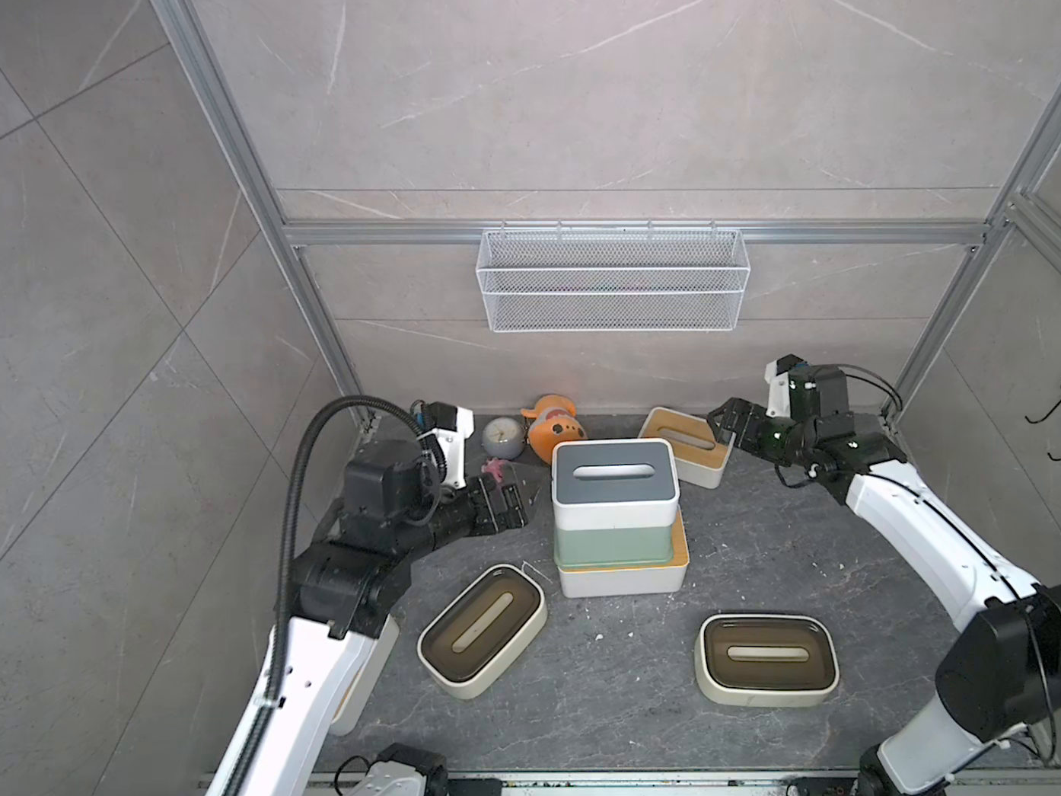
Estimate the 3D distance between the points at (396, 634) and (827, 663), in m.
0.677
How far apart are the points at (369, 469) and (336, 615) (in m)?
0.118
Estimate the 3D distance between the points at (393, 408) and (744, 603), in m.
0.675
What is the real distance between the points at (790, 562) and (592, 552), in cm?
37.6
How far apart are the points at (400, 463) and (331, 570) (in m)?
0.102
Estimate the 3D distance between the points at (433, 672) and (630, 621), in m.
0.318
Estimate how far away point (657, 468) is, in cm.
81.4
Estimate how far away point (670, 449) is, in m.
0.836
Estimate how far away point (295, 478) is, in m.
0.445
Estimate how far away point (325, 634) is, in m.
0.425
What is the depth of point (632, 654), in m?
0.891
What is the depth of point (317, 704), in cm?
41.0
